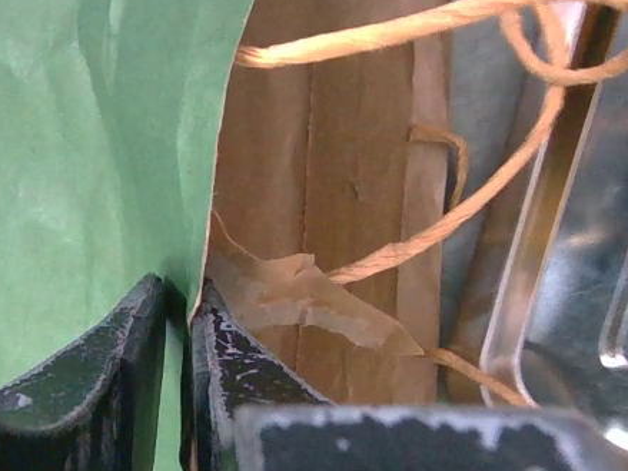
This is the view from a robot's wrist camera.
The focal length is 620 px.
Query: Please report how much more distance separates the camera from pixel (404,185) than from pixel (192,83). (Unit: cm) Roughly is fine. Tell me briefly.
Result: 9 centimetres farther.
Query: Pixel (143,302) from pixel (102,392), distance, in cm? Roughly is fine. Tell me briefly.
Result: roughly 4 centimetres
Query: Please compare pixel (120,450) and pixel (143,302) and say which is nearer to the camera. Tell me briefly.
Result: Looks like pixel (120,450).
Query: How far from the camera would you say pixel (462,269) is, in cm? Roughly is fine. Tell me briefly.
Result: Its depth is about 22 centimetres.
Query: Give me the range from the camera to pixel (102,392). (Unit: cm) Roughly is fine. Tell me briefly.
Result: Pixel (102,392) sits about 7 centimetres away.
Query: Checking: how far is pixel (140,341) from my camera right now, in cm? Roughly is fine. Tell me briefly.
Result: Estimated at 10 centimetres.
